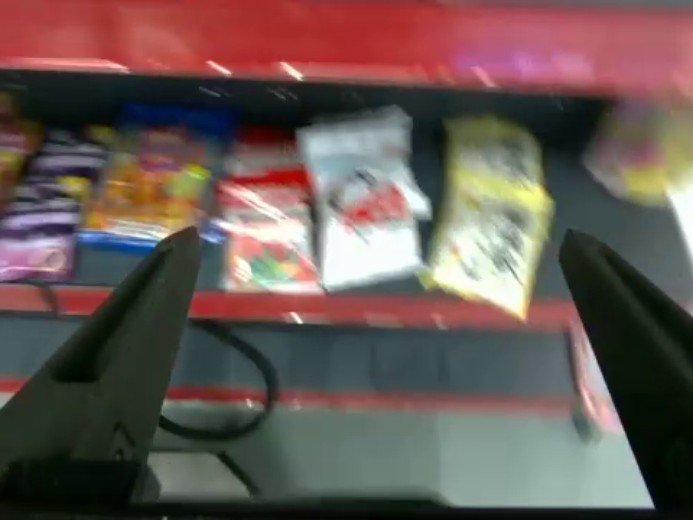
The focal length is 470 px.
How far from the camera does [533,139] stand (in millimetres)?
737

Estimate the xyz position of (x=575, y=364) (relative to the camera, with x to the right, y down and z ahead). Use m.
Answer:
(0.479, 0.220, 1.003)

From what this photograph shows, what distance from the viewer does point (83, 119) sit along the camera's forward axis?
0.760 meters

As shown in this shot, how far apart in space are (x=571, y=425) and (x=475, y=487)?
25.3 centimetres

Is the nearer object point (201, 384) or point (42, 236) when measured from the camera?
point (42, 236)

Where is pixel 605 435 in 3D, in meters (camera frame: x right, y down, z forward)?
(0.564, 0.383, 1.043)

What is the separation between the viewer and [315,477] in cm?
100.1

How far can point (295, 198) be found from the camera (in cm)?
64.1

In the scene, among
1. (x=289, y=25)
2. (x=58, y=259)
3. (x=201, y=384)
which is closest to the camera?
(x=289, y=25)

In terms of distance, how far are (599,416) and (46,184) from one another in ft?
3.506

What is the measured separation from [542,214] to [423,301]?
0.691 feet

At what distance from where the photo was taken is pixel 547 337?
1.033 m

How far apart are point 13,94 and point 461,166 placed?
0.687 meters

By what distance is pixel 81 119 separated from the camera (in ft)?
2.494

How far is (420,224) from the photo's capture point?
668 mm

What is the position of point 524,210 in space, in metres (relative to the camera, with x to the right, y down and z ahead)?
(0.249, -0.069, 0.670)

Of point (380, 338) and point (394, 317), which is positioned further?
point (380, 338)

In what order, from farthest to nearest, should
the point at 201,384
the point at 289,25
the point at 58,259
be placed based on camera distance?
the point at 201,384
the point at 58,259
the point at 289,25

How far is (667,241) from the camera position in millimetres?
686

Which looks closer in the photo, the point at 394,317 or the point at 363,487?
the point at 394,317

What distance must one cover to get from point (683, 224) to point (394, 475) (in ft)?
2.322

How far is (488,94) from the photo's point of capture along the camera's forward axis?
0.707 meters

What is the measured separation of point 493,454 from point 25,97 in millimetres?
1086
